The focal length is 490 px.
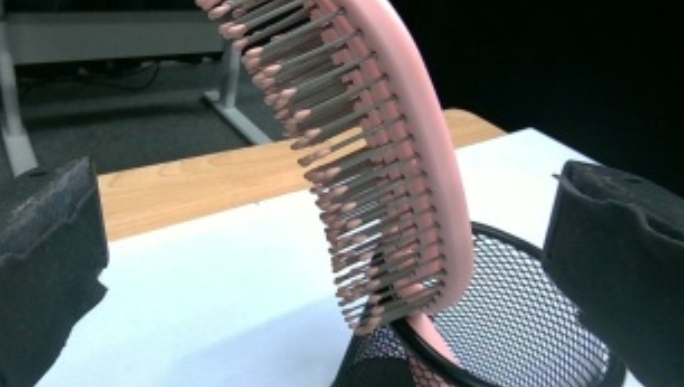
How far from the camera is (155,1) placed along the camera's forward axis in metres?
1.71

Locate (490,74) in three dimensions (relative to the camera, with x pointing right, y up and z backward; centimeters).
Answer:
(40.1, 32.3, -137.5)

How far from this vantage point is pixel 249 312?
0.27 meters

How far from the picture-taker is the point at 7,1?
1362mm

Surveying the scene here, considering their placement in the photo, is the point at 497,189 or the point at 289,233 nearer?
the point at 289,233

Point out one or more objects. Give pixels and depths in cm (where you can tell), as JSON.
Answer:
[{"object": "cup", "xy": [488, 376]}, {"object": "brush", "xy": [376, 121], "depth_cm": 10.3}]

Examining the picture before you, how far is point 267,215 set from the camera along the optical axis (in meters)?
0.35

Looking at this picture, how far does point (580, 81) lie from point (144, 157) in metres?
1.25

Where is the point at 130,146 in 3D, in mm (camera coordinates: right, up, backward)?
(-707, 157, -1560)

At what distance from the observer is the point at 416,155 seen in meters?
0.11

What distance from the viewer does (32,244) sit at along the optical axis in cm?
6.9

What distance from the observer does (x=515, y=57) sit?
1313 mm

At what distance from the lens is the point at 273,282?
11.71 inches

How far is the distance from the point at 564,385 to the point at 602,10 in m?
1.17

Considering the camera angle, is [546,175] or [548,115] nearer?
[546,175]

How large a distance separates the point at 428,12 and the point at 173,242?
126.4 centimetres

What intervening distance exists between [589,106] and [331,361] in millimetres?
1127

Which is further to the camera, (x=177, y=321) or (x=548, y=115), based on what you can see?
(x=548, y=115)
